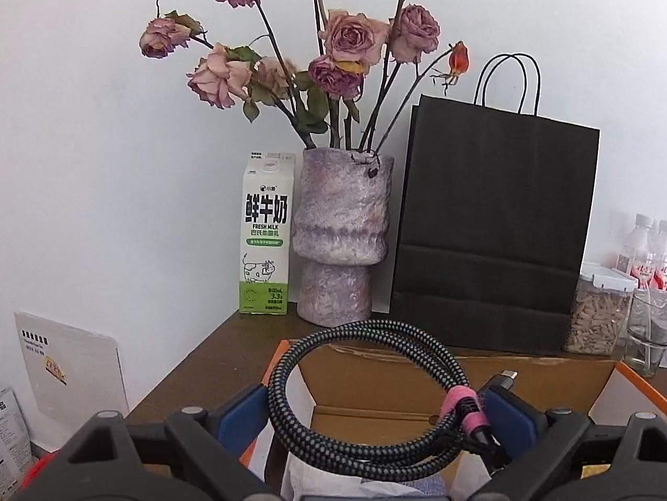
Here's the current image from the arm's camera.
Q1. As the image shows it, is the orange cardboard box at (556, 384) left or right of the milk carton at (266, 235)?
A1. Right

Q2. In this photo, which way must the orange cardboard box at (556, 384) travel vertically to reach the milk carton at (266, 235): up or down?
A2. Up

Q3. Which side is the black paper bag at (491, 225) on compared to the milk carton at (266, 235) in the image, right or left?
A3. Right

